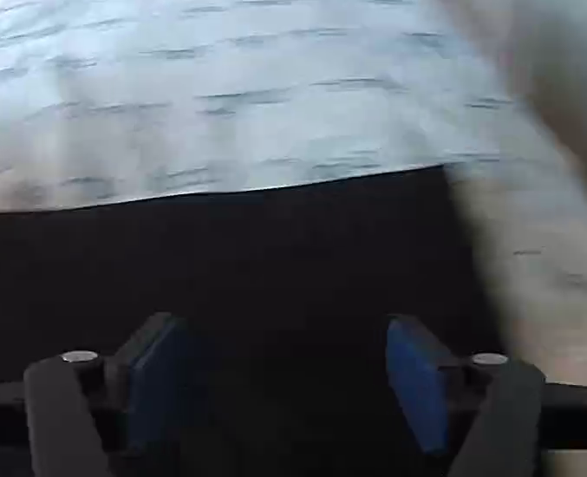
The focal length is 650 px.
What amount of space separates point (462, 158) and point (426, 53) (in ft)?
0.338

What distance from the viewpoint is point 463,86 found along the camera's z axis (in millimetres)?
308

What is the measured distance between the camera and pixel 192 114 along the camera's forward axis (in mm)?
295

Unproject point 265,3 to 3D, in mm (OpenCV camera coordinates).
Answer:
(-18, -153, 401)

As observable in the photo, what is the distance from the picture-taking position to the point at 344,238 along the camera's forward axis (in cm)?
20.6

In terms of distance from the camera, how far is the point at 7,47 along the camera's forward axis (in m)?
0.390

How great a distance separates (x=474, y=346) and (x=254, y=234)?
0.080m

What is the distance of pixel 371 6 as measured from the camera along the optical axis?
38.0cm

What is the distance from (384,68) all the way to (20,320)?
0.212 metres

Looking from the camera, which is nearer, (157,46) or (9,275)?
(9,275)

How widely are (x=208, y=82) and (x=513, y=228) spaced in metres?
0.172

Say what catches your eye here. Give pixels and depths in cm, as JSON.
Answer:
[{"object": "pants", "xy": [192, 264], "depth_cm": 20.5}]

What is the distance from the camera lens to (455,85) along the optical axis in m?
0.305

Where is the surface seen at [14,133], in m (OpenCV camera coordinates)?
(-0.140, -0.050, 0.299)

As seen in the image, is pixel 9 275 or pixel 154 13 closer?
pixel 9 275

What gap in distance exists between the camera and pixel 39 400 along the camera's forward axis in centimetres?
8.1

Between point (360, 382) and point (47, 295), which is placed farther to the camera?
point (47, 295)

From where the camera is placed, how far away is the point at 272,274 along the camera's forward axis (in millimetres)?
199
